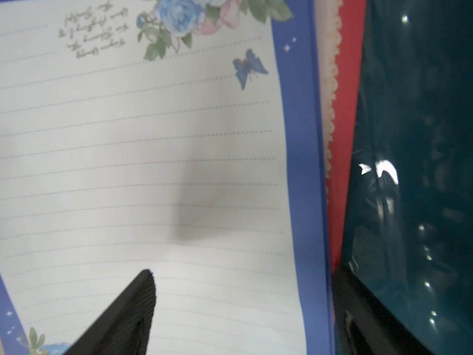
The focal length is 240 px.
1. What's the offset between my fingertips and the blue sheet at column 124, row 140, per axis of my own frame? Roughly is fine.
left 5cm, then up 4cm, then forward 3cm
